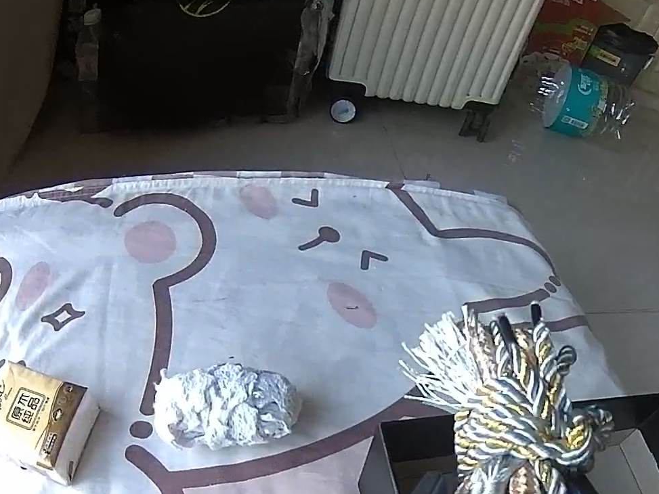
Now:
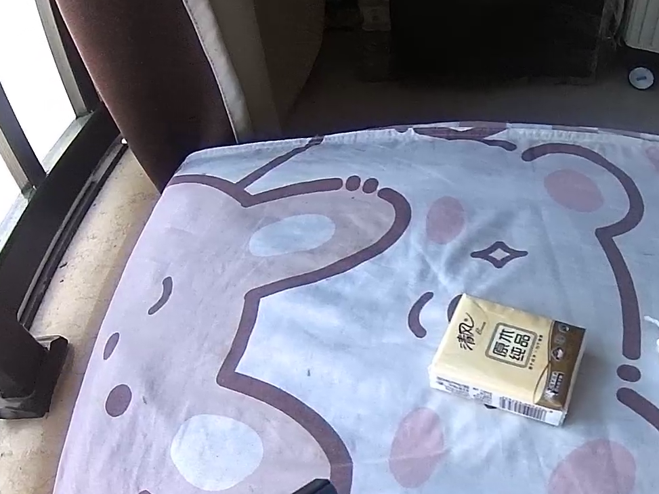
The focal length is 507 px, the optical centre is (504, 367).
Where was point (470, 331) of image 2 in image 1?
[0, 396]
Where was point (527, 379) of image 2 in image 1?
[30, 441]
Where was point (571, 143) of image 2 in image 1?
[165, 191]
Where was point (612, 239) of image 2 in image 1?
[168, 289]
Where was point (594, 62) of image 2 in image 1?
[292, 99]
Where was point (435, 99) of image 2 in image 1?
[133, 149]
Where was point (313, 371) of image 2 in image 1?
out of view
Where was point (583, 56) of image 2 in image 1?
[279, 93]
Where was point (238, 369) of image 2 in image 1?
out of view
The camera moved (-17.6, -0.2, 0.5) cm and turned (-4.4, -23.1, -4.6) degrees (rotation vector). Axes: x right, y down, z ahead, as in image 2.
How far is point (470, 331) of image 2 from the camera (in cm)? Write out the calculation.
Same point in image 1: (0, 396)
Lens distortion: too large to triangulate
Depth ≈ 27.1 cm
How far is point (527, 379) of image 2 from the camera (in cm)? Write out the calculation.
Same point in image 1: (30, 441)
Lens distortion: too large to triangulate
Depth ≈ 25.9 cm
